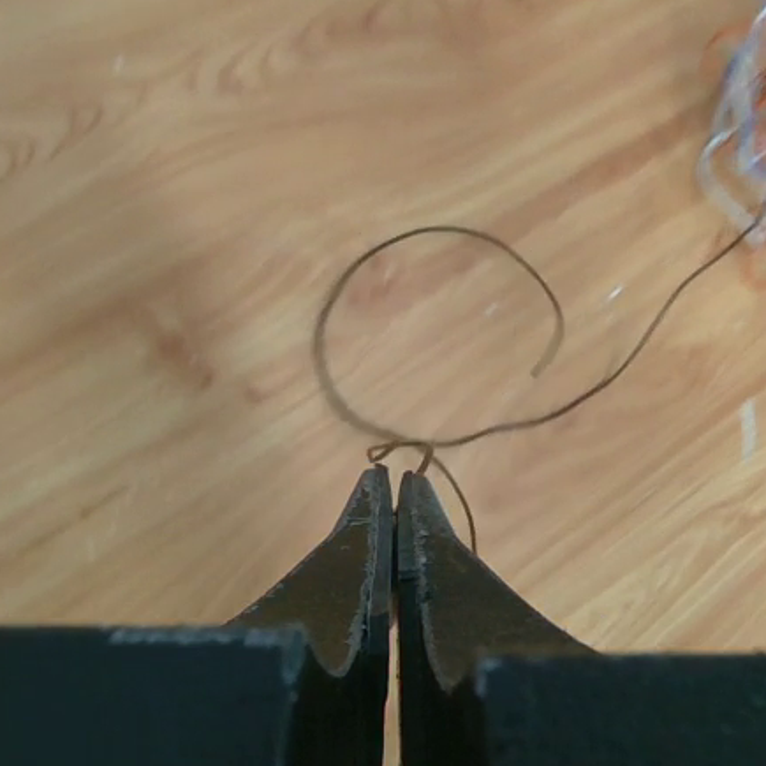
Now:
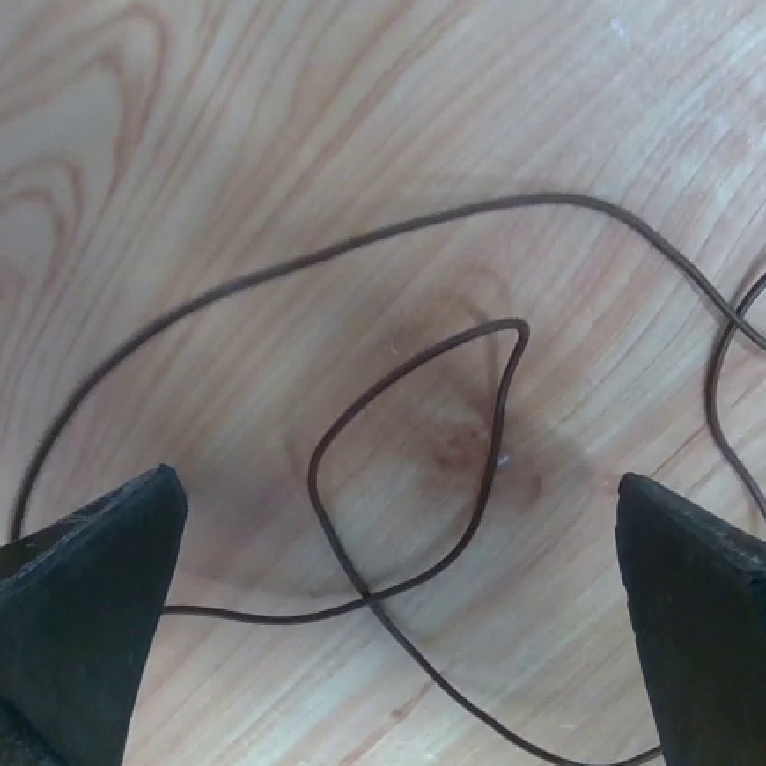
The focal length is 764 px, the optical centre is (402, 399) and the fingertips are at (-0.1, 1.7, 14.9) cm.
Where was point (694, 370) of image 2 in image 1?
[302, 343]
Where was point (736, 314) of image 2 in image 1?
[324, 321]
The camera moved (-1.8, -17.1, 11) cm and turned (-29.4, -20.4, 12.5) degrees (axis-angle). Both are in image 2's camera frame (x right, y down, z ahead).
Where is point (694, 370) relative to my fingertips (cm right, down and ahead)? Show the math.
Match in image 1: (302, 343)
Lens distortion: small
With the camera's turn undone = (302, 343) rotated by (29.4, 20.4, -12.5) degrees = (527, -118)
Disparity in y = -118 - 370 = -488 px
Pixels from centre = -118 - 399 = -517 px
Depth = (focal length * move down - pixels from centre * move ahead) / disparity = (764 * (-17.1) - (-517) * 11) / (-488) = (-13064.4 - (-5687)) / (-488) = -7377.4 / (-488) = 15.1 cm
Right of the camera = (x - centre x) * depth / focal length = (694 - 402) * 15.1 / 764 = 5.8 cm
Down from the camera = (y - centre y) * depth / focal length = (370 - 399) * 15.1 / 764 = -0.6 cm
From the fingertips = (right, down, depth) - fingertips = (5.8, -0.6, 15.1) - (-0.1, 1.7, 14.9) = (5.9, -2.3, 0.2) cm
Is that point where the fingertips would close? no
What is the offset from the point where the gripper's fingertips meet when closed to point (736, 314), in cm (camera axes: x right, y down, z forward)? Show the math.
Match in image 1: (324, 321)
Lens distortion: small
With the camera's turn undone = (324, 321) rotated by (29.4, 20.4, -12.5) degrees = (547, -159)
Disparity in y = -159 - 314 = -473 px
Pixels from centre = -159 - 399 = -558 px
Depth = (focal length * move down - pixels from centre * move ahead) / disparity = (764 * (-17.1) - (-558) * 11) / (-473) = (-13064.4 - (-6138)) / (-473) = -6926.4 / (-473) = 14.6 cm
Right of the camera = (x - centre x) * depth / focal length = (736 - 402) * 14.6 / 764 = 6.4 cm
Down from the camera = (y - centre y) * depth / focal length = (314 - 399) * 14.6 / 764 = -1.6 cm
From the fingertips = (right, down, depth) - fingertips = (6.4, -1.6, 14.6) - (-0.1, 1.7, 14.9) = (6.5, -3.3, -0.3) cm
Is that point where the fingertips would close? no
